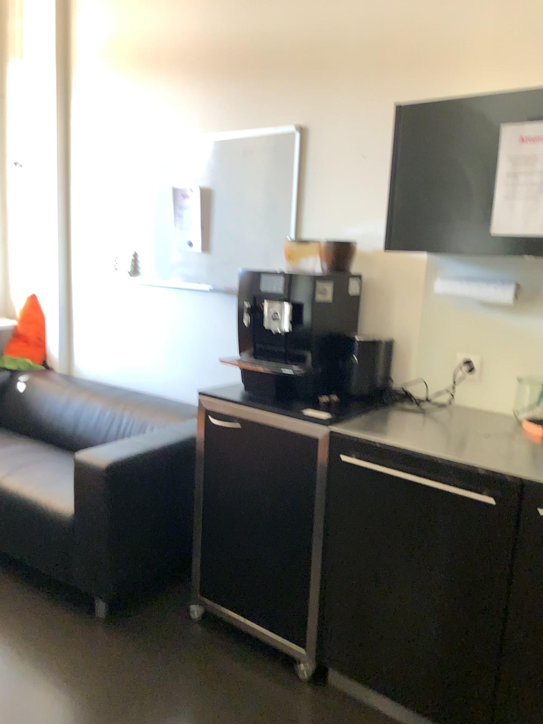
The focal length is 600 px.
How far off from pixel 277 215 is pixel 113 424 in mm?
1288

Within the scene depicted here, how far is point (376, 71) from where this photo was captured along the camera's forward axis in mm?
2258

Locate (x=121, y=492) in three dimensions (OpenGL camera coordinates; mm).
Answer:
(-555, -486, -2215)

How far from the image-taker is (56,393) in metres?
3.33

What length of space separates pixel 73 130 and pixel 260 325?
205 cm

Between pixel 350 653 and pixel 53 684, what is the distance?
3.17 ft

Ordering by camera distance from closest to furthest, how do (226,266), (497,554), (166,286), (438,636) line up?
(497,554), (438,636), (226,266), (166,286)

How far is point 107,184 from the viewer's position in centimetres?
328

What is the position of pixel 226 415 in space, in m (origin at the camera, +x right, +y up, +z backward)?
(-0.16, -0.20, -2.12)

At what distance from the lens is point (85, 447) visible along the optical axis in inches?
121

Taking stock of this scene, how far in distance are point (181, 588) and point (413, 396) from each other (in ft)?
4.01

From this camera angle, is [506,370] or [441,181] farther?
[506,370]

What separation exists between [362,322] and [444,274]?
0.41m

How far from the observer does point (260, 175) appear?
262 centimetres

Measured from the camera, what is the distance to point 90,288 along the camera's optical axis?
3.47 metres

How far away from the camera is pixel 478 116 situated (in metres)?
1.71

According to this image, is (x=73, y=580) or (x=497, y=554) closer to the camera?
(x=497, y=554)

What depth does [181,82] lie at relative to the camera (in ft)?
9.40

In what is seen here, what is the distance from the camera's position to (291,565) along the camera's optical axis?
2010 millimetres

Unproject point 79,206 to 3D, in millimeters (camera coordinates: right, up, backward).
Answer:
(-1114, 883, -3471)

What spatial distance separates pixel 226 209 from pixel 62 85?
1445mm

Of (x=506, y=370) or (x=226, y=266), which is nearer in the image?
(x=506, y=370)

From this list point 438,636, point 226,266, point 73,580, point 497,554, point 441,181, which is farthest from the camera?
point 226,266
